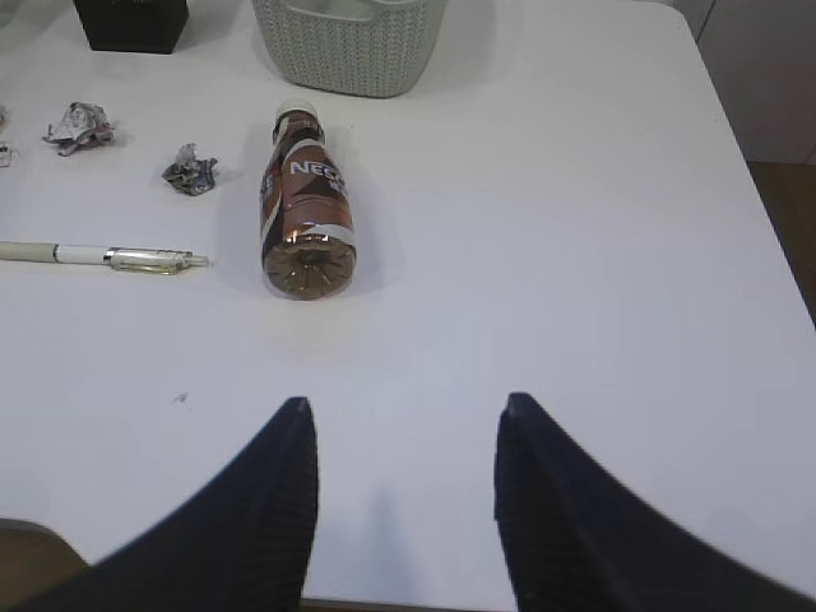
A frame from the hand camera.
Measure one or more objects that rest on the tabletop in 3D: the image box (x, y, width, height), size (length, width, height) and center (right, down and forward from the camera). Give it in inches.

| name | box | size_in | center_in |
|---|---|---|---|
| brown plastic bottle | [261, 101, 95, 199] | [6.1, 2.1, 2.3] | [-2.7, -3.2, 16.7] |
| crumpled foil ball | [162, 144, 56, 52] | [1.4, 1.3, 0.6] | [-6.2, -3.8, 18.0] |

